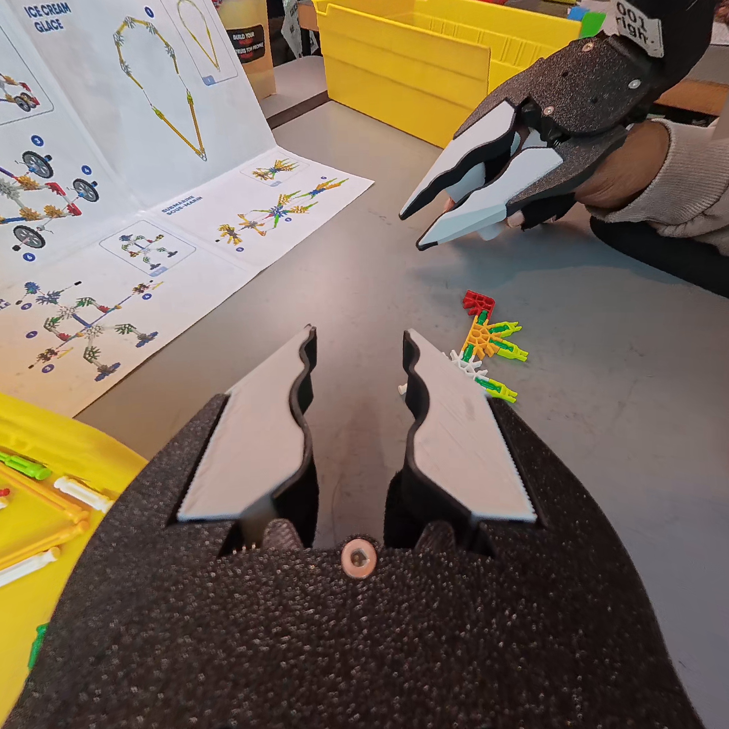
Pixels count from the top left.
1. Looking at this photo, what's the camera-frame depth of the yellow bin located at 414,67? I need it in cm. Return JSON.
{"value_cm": 36.5}
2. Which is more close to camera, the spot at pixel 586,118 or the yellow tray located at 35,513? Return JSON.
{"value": "yellow tray located at 35,513"}
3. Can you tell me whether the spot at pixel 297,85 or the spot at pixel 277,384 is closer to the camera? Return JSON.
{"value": "spot at pixel 277,384"}
